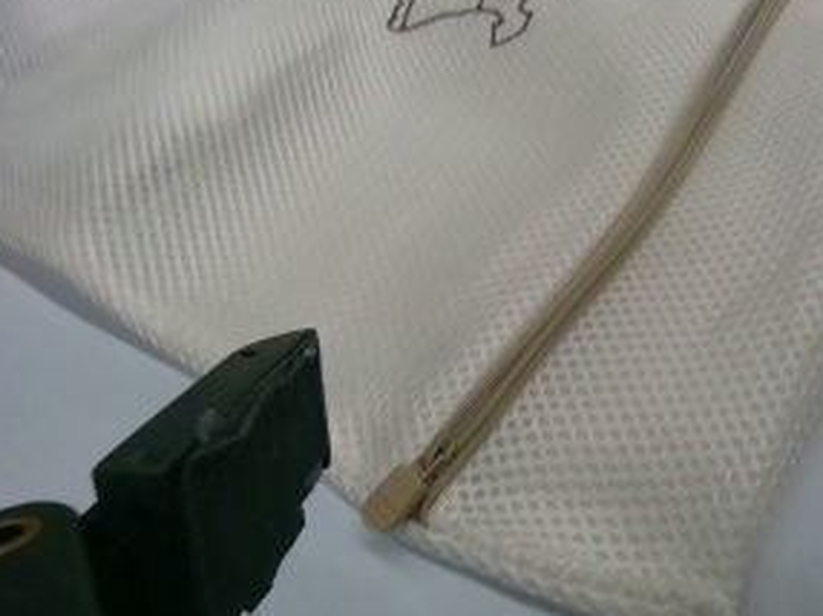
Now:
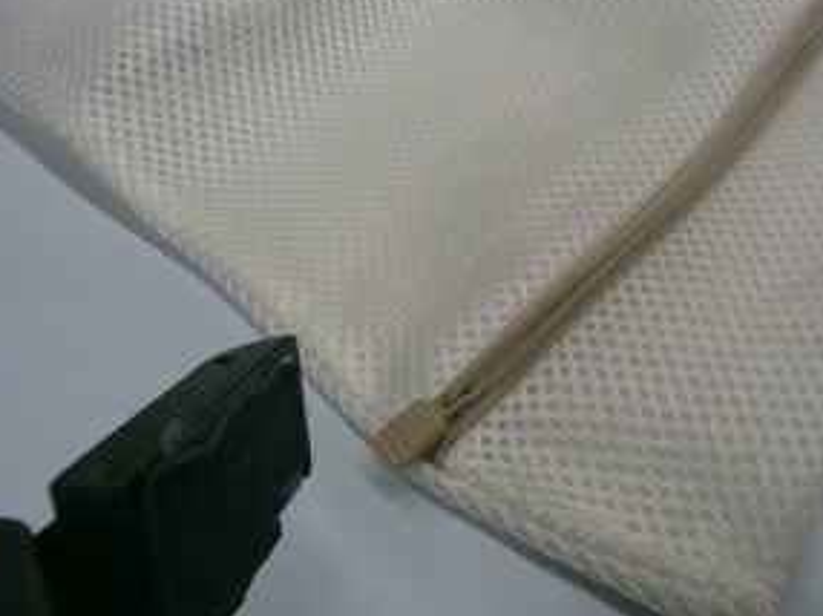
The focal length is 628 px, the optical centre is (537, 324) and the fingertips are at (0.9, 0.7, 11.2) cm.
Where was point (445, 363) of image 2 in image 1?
[419, 429]
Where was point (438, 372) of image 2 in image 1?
[414, 438]
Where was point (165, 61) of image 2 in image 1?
[141, 186]
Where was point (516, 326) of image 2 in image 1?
[479, 387]
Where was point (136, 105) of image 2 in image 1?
[119, 228]
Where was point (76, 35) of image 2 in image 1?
[60, 173]
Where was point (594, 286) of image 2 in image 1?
[546, 340]
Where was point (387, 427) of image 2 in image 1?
[372, 494]
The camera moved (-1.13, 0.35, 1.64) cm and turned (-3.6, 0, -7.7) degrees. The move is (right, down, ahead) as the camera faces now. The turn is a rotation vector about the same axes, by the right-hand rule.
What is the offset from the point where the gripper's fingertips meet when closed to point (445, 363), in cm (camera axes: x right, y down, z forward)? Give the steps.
Match in image 1: (419, 429)
Lens distortion: small
With the camera's turn undone = (419, 429) rotated by (3.6, 0, 7.7) degrees = (410, 372)
Shift in x = 410 − 445 = -35 px
Pixels from centre = 410 − 537 = -127 px
Depth = (focal length × move right − pixels from centre × move ahead) / shift = (628 × (-1.13) − (-127) × 1.64) / (-35) = (-709.64 − (-208.28)) / (-35) = -501.36 / (-35) = 14.3 cm
Right of the camera = (x − centre x) × depth / focal length = (445 − 537) × 14.3 / 628 = -2.1 cm
Down from the camera = (y − centre y) × depth / focal length = (363 − 324) × 14.3 / 628 = 0.9 cm
From the fingertips = (right, down, depth) − fingertips = (-2.1, 0.9, 14.3) − (0.9, 0.7, 11.2) = (-3.0, 0.2, 3.1) cm
Is that point where the fingertips would close? no
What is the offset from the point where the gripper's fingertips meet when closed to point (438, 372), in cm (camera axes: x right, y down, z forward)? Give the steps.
Match in image 1: (414, 438)
Lens distortion: small
With the camera's turn undone = (414, 438) rotated by (3.6, 0, 7.7) degrees = (404, 380)
Shift in x = 404 − 438 = -34 px
Pixels from centre = 404 − 537 = -133 px
Depth = (focal length × move right − pixels from centre × move ahead) / shift = (628 × (-1.13) − (-133) × 1.64) / (-34) = (-709.64 − (-218.12)) / (-34) = -491.52 / (-34) = 14.5 cm
Right of the camera = (x − centre x) × depth / focal length = (438 − 537) × 14.5 / 628 = -2.3 cm
Down from the camera = (y − centre y) × depth / focal length = (372 − 324) × 14.5 / 628 = 1.1 cm
From the fingertips = (right, down, depth) − fingertips = (-2.3, 1.1, 14.5) − (0.9, 0.7, 11.2) = (-3.2, 0.4, 3.3) cm
Is that point where the fingertips would close? no
